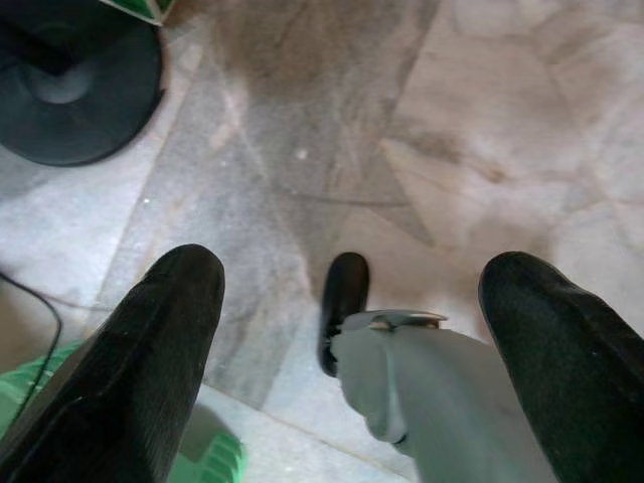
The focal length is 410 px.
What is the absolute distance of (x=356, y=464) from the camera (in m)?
0.662

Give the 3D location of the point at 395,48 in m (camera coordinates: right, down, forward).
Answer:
(0.110, -0.307, 0.649)

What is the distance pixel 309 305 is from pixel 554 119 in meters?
0.500

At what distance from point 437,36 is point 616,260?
470 mm

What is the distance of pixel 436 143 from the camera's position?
0.656 m

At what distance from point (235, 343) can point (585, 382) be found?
2.074 ft

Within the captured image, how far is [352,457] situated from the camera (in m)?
0.662

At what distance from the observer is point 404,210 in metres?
0.656

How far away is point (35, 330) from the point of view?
0.650 m

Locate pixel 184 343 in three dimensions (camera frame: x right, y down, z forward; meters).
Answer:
(-0.027, 0.019, 0.076)

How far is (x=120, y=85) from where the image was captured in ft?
2.034

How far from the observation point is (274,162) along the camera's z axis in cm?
64.6

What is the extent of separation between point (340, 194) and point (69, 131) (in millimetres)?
427

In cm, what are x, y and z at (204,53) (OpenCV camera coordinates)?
(-19.2, -29.6, 64.0)

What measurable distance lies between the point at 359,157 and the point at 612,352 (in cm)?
60.7

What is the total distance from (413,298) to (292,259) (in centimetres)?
20.4

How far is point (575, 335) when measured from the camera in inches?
2.74

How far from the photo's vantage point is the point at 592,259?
67.4 cm
